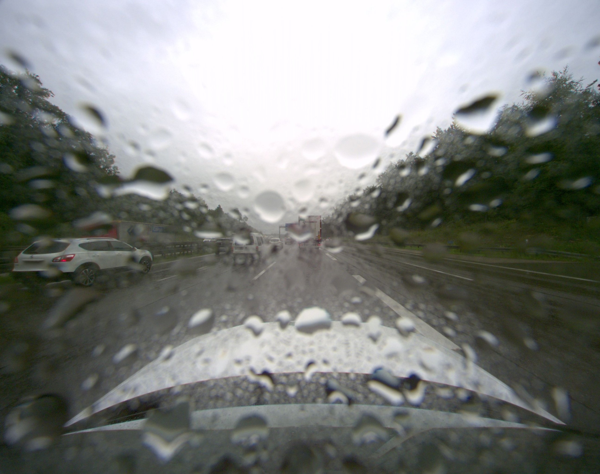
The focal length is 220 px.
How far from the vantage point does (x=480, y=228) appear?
22.9 meters

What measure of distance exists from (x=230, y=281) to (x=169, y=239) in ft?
117

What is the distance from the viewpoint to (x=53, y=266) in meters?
6.46

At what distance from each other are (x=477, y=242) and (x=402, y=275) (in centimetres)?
1766

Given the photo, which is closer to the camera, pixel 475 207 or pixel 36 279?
pixel 36 279

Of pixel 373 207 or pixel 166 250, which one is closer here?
pixel 166 250

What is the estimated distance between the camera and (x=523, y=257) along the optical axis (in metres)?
15.4

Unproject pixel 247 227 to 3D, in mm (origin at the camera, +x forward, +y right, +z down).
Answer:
(14131, -3580, -505)

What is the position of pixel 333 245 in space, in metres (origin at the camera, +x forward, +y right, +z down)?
(25.42, 3.36, 1.10)

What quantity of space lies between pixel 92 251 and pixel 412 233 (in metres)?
38.4

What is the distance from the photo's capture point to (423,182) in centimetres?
3653

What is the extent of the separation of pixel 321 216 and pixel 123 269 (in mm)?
19245

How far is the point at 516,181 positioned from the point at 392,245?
55.5 ft

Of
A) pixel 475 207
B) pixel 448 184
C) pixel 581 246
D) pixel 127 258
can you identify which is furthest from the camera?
pixel 448 184

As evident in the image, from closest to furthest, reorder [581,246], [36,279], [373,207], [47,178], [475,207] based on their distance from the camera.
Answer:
[36,279] < [581,246] < [475,207] < [47,178] < [373,207]

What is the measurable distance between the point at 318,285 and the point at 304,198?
9717 millimetres

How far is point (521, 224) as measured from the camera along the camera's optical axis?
61.1ft

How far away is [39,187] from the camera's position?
3670 cm

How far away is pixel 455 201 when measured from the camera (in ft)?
101

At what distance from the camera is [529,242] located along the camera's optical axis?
668 inches

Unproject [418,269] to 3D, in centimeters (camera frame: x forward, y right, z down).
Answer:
(1018, 520, 153)

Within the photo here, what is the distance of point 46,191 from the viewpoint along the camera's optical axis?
38.7 meters
